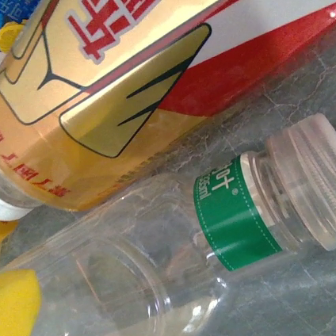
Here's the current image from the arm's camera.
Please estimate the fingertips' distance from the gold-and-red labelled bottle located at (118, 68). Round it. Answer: 0.07 metres
